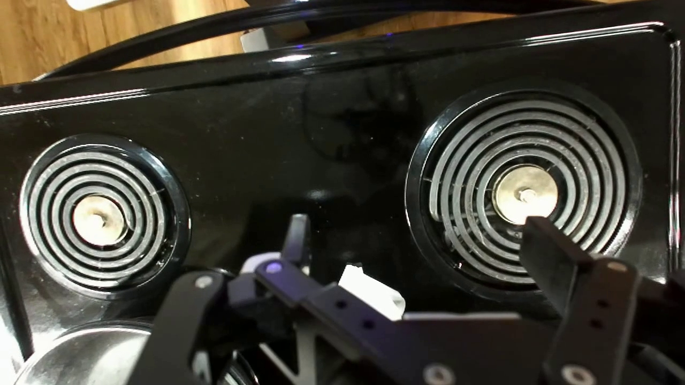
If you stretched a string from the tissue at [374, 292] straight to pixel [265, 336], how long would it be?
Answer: As the crow flies, the tissue at [374, 292] to pixel [265, 336] is 32.1 centimetres.
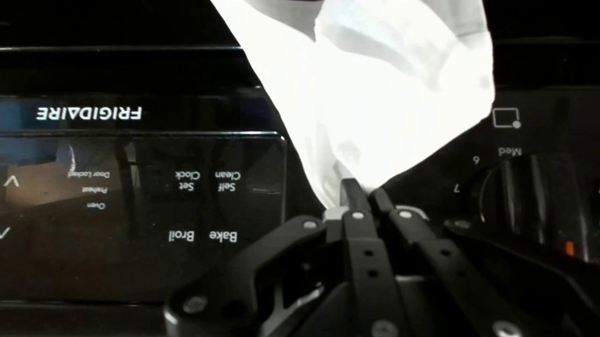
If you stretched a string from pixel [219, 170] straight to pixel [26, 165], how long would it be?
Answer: As the crow flies, pixel [219, 170] to pixel [26, 165] is 11.3 centimetres.
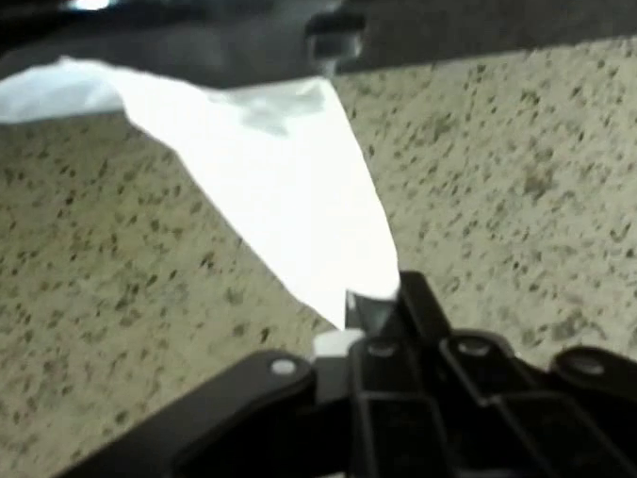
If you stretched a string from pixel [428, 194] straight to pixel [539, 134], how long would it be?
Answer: As the crow flies, pixel [428, 194] to pixel [539, 134] is 4.7 centimetres.
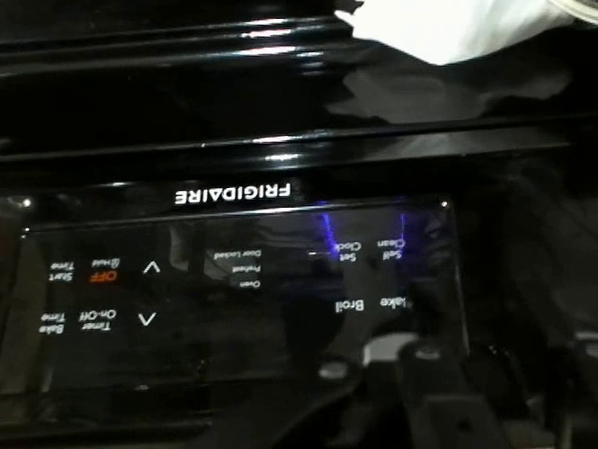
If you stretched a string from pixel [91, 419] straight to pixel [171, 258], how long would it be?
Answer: As the crow flies, pixel [91, 419] to pixel [171, 258] is 8.8 centimetres.
